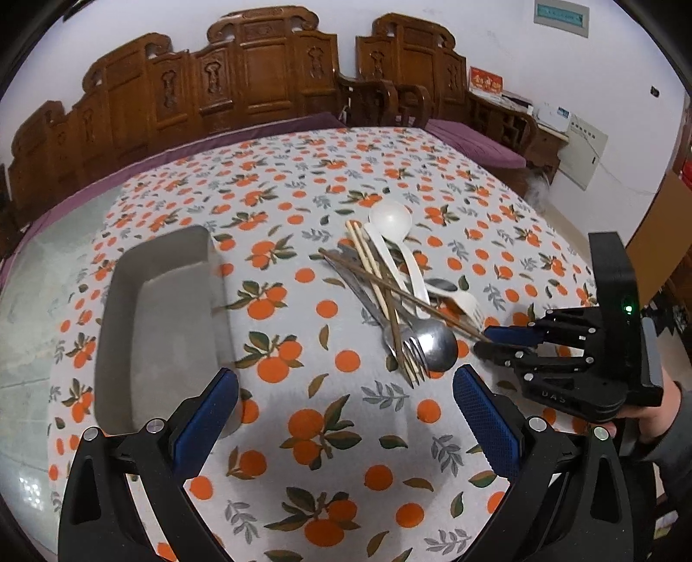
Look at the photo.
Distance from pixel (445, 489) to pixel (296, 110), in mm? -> 1371 mm
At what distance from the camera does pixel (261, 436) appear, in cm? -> 17.6 cm
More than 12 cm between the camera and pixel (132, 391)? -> Yes
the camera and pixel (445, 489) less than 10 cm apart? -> No
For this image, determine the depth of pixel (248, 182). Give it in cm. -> 41.1 cm
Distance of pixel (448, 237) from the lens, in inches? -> 13.2 in
